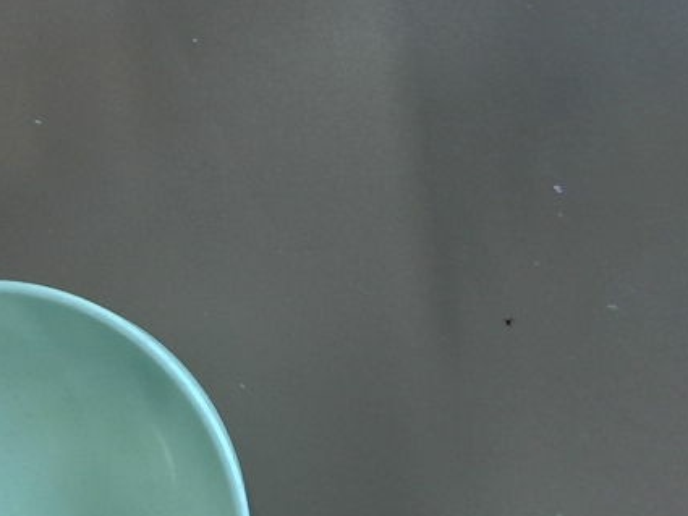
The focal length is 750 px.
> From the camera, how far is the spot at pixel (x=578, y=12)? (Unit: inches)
I'd estimate 9.2 inches.
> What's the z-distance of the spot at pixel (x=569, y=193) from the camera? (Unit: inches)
Estimated at 9.2 inches.
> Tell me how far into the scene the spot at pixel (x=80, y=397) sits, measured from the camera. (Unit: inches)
9.2 inches, roughly.
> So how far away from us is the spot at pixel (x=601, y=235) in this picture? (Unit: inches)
Roughly 9.2 inches from the viewpoint.
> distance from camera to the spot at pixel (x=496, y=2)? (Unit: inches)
About 9.3 inches from the camera.
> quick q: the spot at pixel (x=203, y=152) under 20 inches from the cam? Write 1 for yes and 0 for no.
1
